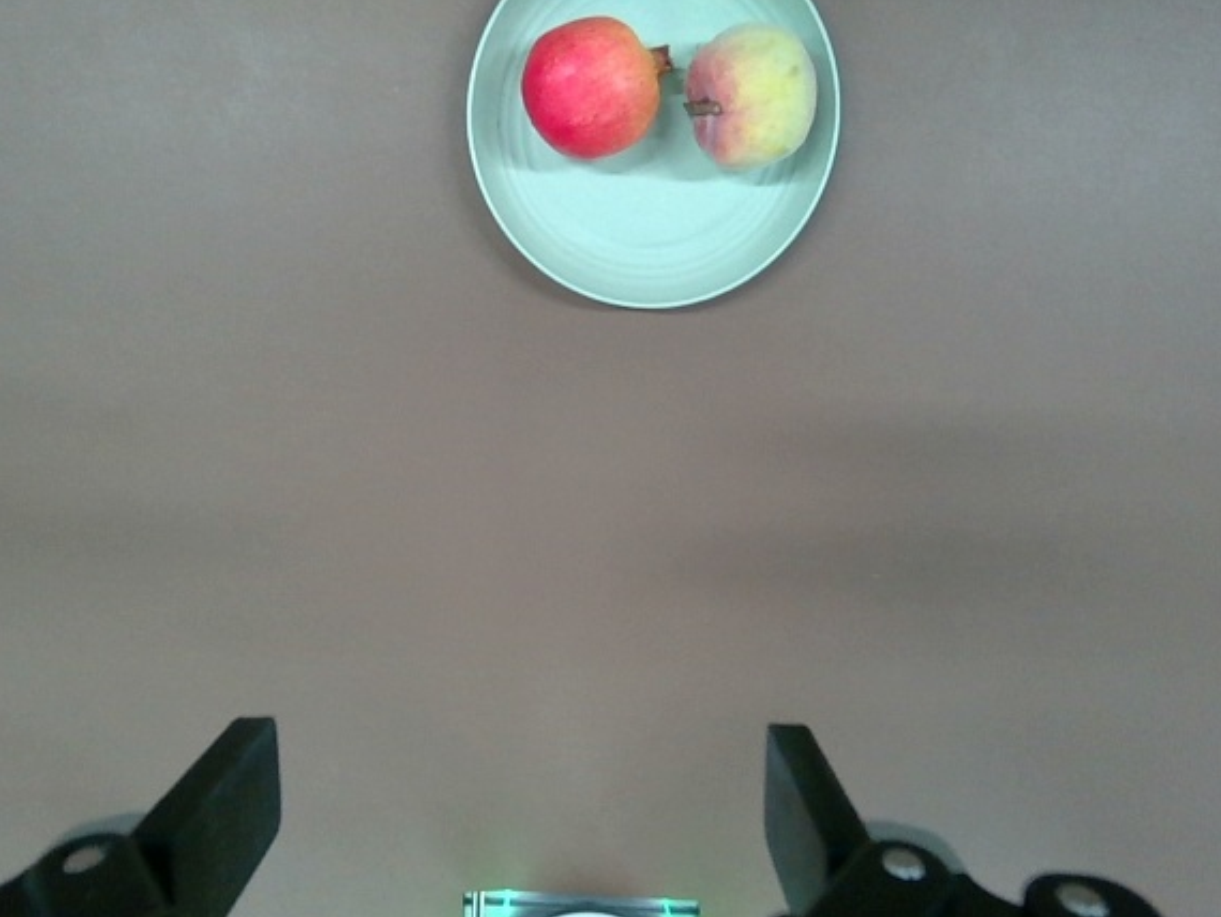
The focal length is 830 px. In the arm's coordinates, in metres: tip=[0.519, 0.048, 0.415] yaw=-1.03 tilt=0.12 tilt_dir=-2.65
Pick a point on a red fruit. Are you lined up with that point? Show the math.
Red fruit: pixel (590, 78)
Spot straight below the gripper: (565, 384)
Gap right in the image ≈ 0.017 m
Gap up in the image ≈ 0.182 m
Image right, in the arm's axes = (cos(yaw), sin(yaw)) = (cos(-1.03), sin(-1.03)) = (0.515, -0.857)
Image up, in the arm's axes = (-sin(yaw), cos(yaw)) = (0.857, 0.515)
Move = gap right × image right + gap up × image up = 0.017 × (0.515, -0.857) + 0.182 × (0.857, 0.515) = (0.165, 0.079) m
New position = tip + move = (0.519, 0.048) + (0.165, 0.079) = (0.684, 0.127) m
Length of the move = √(0.165² + 0.079²) = 0.183 m
Lined up (within 0.02 m)? 0.183 ≥ 0.02, so no
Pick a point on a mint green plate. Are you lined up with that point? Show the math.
Mint green plate: pixel (643, 228)
Spot straight below the gripper: (565, 384)
Gap right in the image ≈ 0.052 m
Gap up in the image ≈ 0.104 m
Image right, in the arm's axes = (cos(yaw), sin(yaw)) = (cos(-1.03), sin(-1.03)) = (0.515, -0.857)
Image up, in the arm's axes = (-sin(yaw), cos(yaw)) = (0.857, 0.515)
Move = gap right × image right + gap up × image up = 0.052 × (0.515, -0.857) + 0.104 × (0.857, 0.515) = (0.116, 0.009) m
New position = tip + move = (0.519, 0.048) + (0.116, 0.009) = (0.635, 0.057) m
Length of the move = √(0.116² + 0.009²) = 0.116 m
Lined up (within 0.02 m)? 0.116 ≥ 0.02, so no
